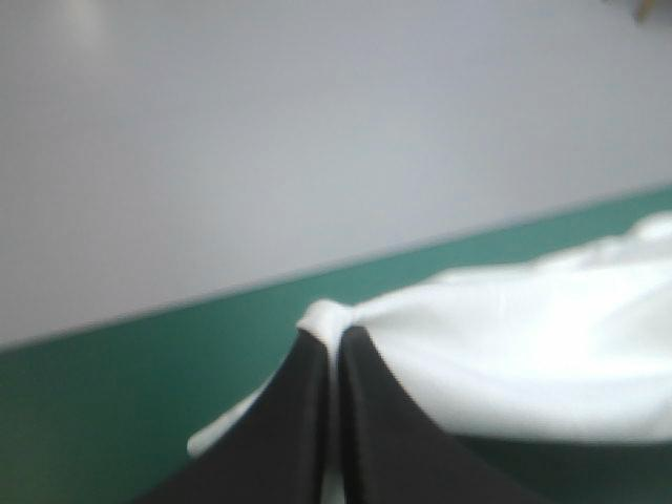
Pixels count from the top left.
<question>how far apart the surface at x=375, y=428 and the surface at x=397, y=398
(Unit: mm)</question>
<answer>10 millimetres</answer>
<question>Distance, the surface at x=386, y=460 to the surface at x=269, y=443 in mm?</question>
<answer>16 millimetres</answer>
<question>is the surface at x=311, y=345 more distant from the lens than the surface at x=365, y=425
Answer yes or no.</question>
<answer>yes</answer>
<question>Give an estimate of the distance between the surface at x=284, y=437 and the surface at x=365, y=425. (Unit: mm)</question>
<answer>12 millimetres</answer>
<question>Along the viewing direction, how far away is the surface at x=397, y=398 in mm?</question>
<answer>85 millimetres</answer>
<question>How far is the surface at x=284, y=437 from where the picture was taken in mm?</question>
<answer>73 millimetres</answer>
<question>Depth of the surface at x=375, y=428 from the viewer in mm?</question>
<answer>76 millimetres</answer>
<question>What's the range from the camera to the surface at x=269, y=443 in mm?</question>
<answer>72 millimetres</answer>
